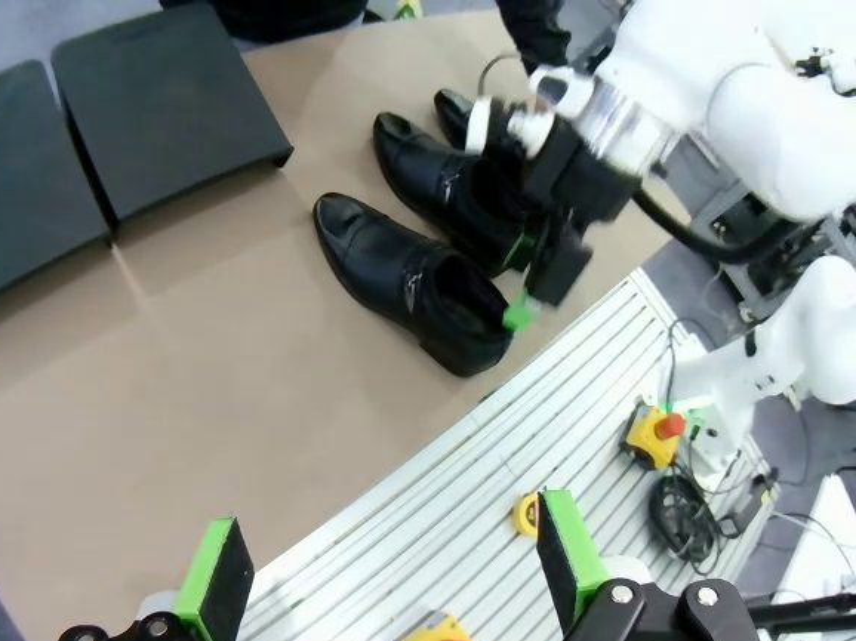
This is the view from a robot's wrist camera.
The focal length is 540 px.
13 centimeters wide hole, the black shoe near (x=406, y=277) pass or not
Yes.

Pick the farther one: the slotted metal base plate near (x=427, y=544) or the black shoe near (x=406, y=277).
The slotted metal base plate, it's more distant.

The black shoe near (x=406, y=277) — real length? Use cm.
Approximately 27.1 centimeters.

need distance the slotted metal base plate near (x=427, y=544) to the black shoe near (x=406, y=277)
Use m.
Around 0.345 meters.

